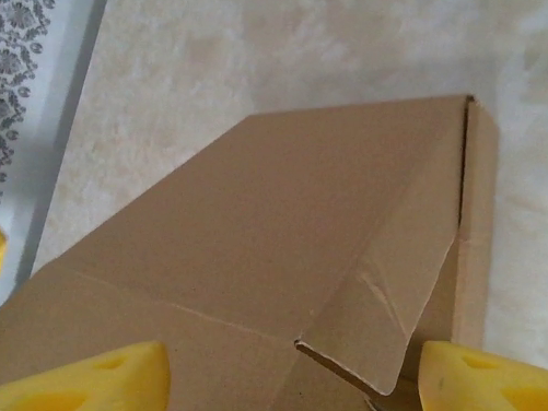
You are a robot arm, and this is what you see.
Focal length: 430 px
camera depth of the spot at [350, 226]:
145 mm
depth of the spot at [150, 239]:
187 mm
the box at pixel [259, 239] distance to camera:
156 mm
